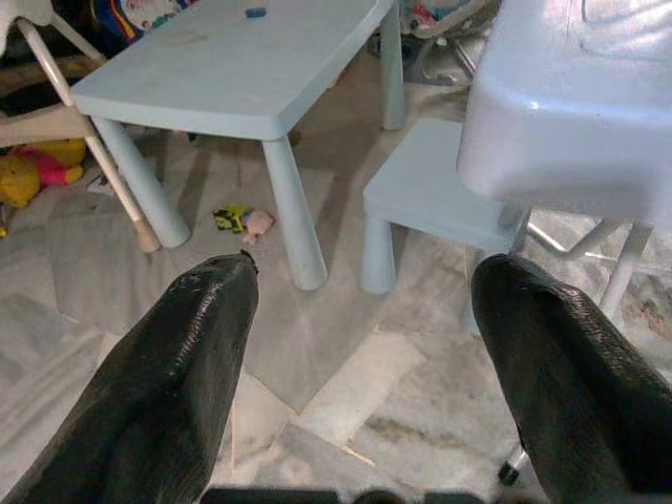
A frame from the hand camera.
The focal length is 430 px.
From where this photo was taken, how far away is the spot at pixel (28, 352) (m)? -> 0.993 metres
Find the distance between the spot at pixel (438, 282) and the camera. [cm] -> 96.3 centimetres
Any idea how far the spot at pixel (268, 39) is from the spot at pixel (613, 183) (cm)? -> 88.8 centimetres
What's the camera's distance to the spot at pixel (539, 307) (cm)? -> 7.2 centimetres
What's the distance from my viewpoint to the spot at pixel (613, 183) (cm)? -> 14.0 centimetres
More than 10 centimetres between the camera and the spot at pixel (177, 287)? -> no
